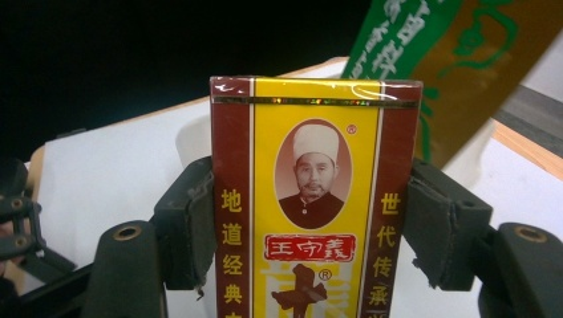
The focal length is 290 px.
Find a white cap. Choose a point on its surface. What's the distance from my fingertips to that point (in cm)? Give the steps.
Where the fingertips would meet: pixel (303, 175), depth ≈ 11.2 cm
White cap: pixel (315, 138), depth ≈ 8.3 cm
Forward = object depth − fingertip depth = 8.3 − 11.2 = -2.9 cm
Right of the fingertips ≈ 0.1 cm
Down from the fingertips ≈ -1.2 cm
Straight-line distance = √(forward² + right² + down²) = √((-2.9)² + 0.1² + (-1.2)²) = 3.1 cm
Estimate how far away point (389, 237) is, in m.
0.089
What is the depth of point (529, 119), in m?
1.342
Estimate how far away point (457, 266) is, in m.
0.070
